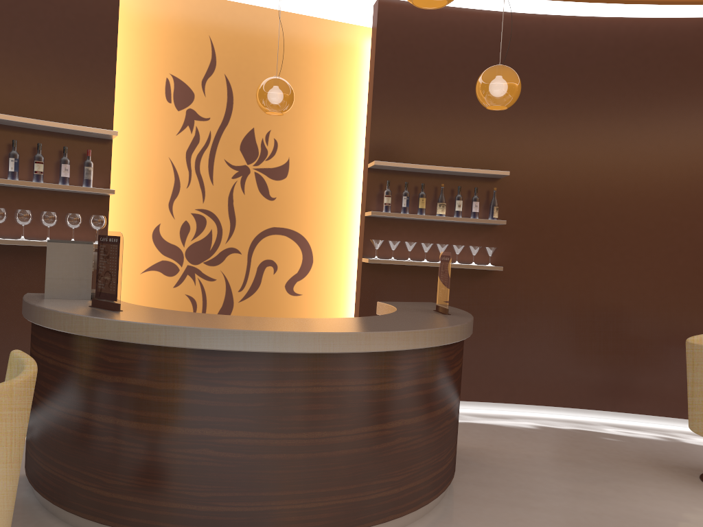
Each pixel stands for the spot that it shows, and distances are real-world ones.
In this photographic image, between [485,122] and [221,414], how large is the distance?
4.00 meters

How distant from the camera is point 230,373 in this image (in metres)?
2.84

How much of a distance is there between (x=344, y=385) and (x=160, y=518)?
106 centimetres

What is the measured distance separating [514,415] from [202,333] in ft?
12.8

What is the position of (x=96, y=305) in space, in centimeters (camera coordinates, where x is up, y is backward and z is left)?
(-22, -329, 138)

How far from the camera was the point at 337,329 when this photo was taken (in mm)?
2988

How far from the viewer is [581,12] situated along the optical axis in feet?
19.1

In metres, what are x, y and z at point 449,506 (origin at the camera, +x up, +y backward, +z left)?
(-1.45, -3.64, -0.58)

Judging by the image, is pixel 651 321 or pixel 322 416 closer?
pixel 322 416

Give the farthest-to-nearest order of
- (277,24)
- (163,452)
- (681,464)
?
(277,24)
(681,464)
(163,452)

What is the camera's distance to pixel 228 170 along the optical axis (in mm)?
5933

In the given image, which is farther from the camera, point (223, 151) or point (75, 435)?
point (223, 151)

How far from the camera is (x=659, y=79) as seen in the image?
5.64m

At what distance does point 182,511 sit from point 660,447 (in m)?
4.04

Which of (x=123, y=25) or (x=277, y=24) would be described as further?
(x=277, y=24)

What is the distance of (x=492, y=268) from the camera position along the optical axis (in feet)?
18.2

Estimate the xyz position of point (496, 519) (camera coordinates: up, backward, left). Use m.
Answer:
(-1.47, -3.50, -0.83)

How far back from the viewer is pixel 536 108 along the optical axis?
5748mm

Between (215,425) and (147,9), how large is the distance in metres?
4.34

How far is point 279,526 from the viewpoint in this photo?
114 inches

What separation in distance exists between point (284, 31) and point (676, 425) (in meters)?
5.37

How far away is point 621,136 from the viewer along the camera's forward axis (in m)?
5.70

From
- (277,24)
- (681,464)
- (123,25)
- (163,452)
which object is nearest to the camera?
(163,452)
